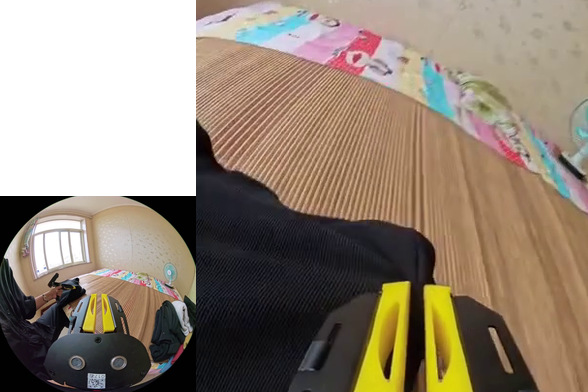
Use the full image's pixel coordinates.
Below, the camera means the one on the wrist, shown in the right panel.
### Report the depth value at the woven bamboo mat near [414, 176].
Approximately 55.5 cm.

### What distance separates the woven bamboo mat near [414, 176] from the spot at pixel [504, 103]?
Approximately 103.1 cm.

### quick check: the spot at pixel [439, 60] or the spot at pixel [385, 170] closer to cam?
The spot at pixel [385, 170].

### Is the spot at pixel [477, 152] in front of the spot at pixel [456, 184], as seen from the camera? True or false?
False.

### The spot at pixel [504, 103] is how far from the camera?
Approximately 133.2 cm.

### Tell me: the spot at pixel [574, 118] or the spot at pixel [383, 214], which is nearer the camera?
The spot at pixel [383, 214].

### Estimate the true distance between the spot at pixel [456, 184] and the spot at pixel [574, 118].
Approximately 127.2 cm.

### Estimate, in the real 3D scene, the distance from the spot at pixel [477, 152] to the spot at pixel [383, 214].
Approximately 51.3 cm.

